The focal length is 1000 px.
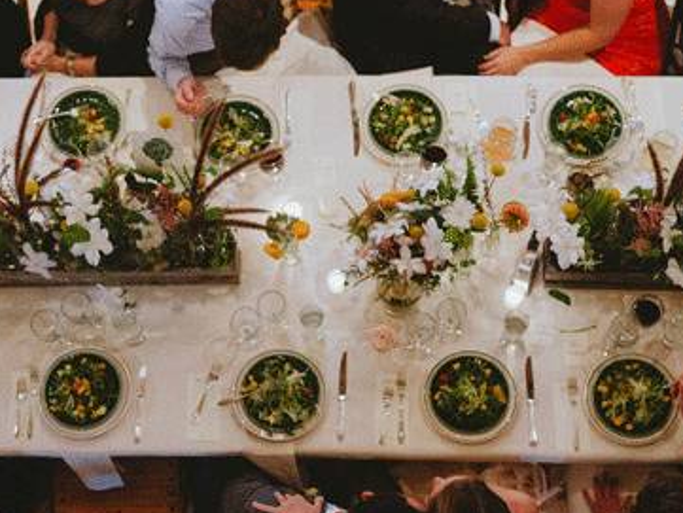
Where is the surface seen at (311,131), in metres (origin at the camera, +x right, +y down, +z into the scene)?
(-0.10, -0.39, 3.11)

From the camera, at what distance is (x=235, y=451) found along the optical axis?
2774 mm

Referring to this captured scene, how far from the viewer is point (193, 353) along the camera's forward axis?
9.34ft

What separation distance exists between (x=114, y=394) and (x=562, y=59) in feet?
6.30

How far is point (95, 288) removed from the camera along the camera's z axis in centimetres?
292

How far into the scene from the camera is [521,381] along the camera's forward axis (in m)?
2.81

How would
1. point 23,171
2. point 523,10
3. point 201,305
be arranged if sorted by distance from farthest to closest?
point 523,10, point 201,305, point 23,171

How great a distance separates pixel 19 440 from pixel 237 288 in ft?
2.44

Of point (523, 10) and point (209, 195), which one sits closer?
point (209, 195)

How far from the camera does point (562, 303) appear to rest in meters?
2.87

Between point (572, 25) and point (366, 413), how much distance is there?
168cm

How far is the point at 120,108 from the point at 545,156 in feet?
4.40

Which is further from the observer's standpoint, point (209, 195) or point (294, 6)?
point (294, 6)

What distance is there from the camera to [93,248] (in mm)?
2497

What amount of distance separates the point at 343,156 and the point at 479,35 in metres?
0.77

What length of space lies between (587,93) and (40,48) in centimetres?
186

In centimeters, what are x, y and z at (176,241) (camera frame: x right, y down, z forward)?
(-46, -4, 278)

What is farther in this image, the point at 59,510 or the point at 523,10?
the point at 523,10

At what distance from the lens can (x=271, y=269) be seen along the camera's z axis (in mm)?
2931

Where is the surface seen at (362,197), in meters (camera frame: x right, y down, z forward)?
(0.06, -0.18, 3.01)

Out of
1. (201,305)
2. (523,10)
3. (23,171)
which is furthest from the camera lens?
(523,10)

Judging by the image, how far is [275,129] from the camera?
309 cm

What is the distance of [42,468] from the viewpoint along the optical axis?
10.5 ft
